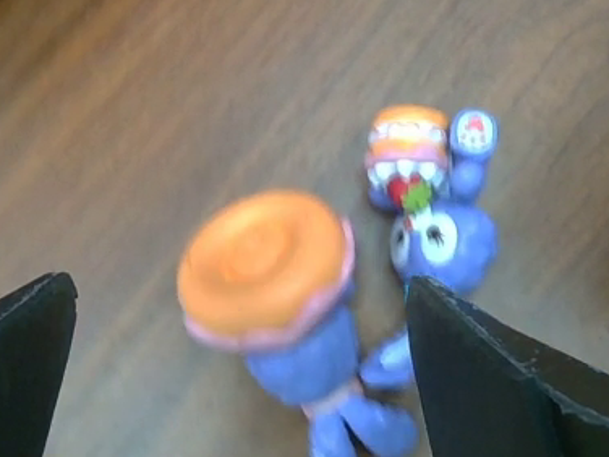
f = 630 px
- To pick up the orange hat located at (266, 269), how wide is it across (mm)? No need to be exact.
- About 55 mm across.
